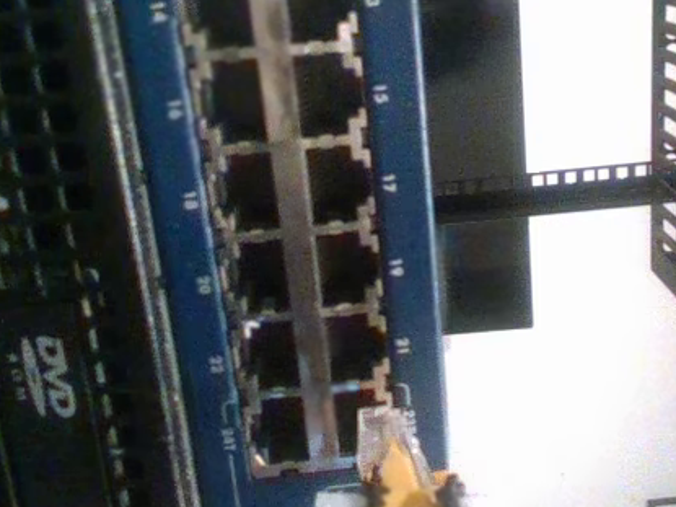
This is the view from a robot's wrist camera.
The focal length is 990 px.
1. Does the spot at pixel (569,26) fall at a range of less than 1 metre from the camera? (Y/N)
N.
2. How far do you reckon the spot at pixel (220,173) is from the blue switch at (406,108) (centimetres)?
Measured in 3D, the distance from the spot at pixel (220,173) to the blue switch at (406,108) is 3.2 centimetres.
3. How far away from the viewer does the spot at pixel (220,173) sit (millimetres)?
The camera is separated from the spot at pixel (220,173) by 163 millimetres.
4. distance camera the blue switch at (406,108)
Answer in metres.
The estimated depth of the blue switch at (406,108) from the camera is 0.158 metres.
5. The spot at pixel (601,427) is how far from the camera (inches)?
From the lens, the spot at pixel (601,427) is about 153.7 inches away.
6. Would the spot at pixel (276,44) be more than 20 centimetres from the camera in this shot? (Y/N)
N.
